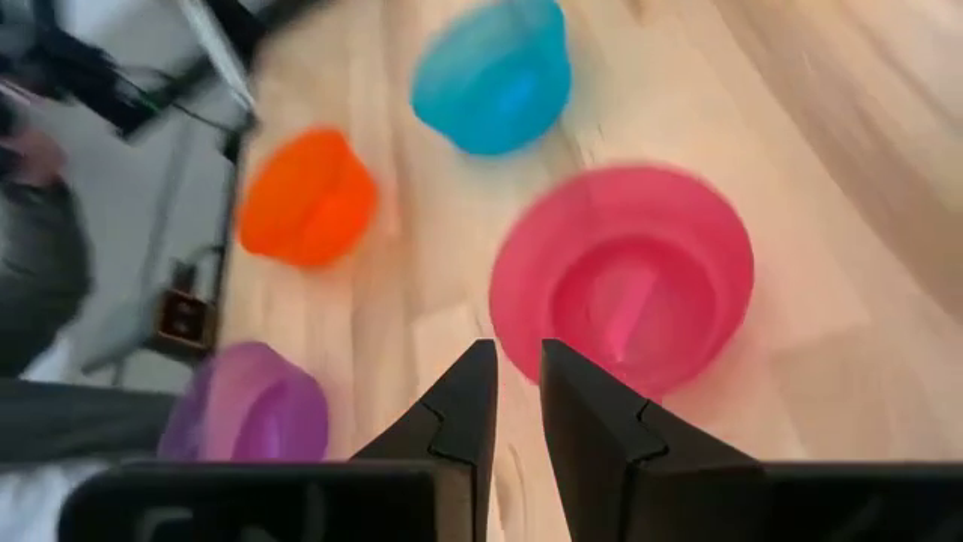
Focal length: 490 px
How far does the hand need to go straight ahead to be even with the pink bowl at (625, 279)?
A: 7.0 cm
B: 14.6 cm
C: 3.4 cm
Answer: B
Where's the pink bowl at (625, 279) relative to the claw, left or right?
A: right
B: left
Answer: A
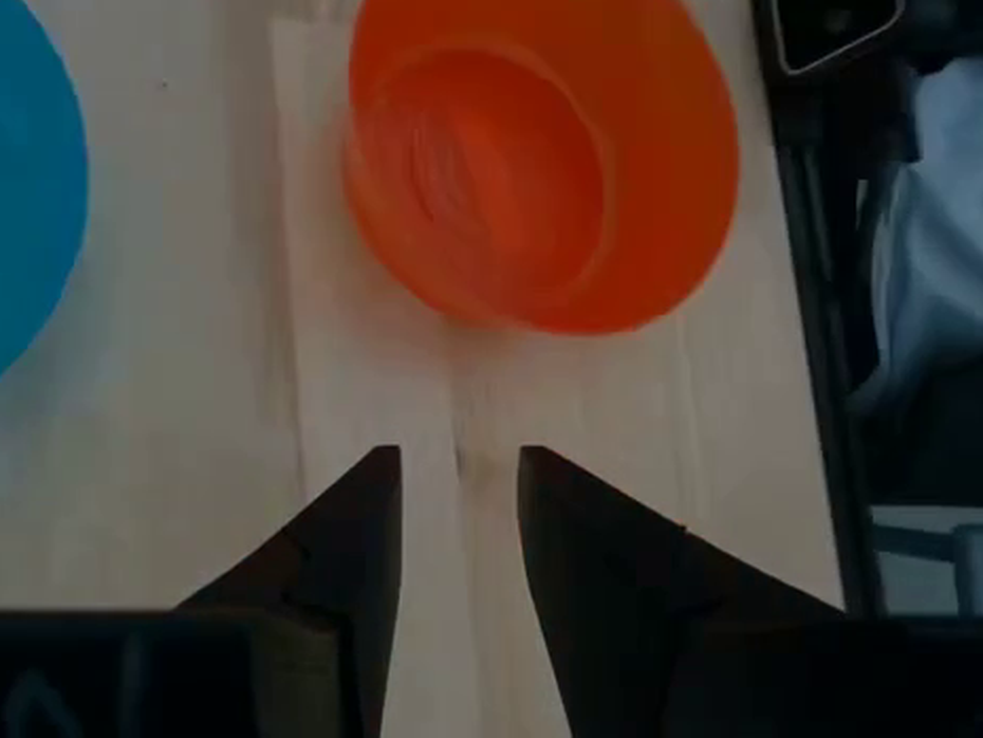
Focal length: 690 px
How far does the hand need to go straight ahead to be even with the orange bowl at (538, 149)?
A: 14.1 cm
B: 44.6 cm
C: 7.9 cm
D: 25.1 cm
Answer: A
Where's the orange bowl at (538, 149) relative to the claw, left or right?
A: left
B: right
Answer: B
